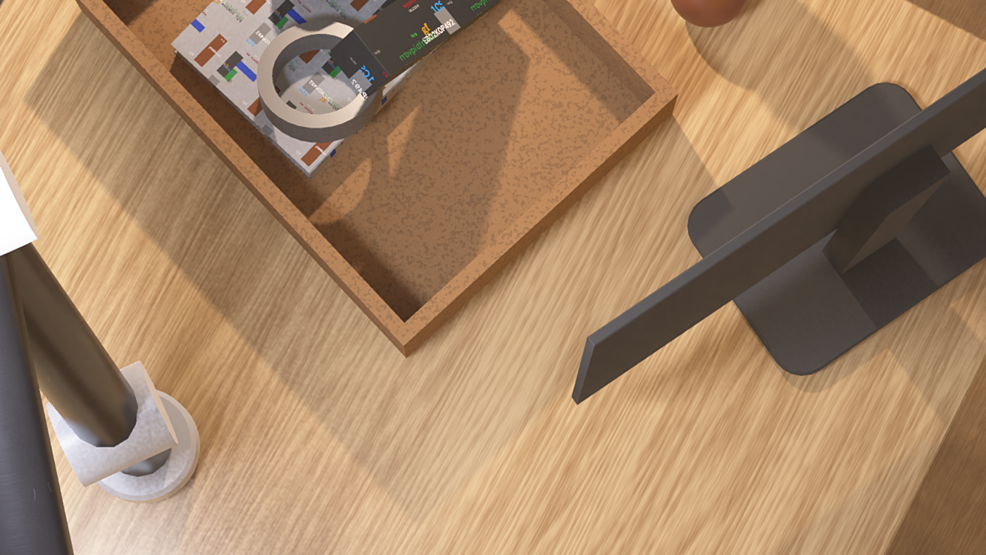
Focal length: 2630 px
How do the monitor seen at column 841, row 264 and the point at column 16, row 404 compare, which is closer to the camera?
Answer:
The point at column 16, row 404.
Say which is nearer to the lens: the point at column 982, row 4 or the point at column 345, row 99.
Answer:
The point at column 345, row 99.
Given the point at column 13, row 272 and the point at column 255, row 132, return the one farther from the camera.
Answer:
The point at column 255, row 132.
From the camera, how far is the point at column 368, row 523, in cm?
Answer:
213 centimeters.
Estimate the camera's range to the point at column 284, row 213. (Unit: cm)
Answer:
209 centimeters.
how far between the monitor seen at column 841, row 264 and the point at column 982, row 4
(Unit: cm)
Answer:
107 centimeters.
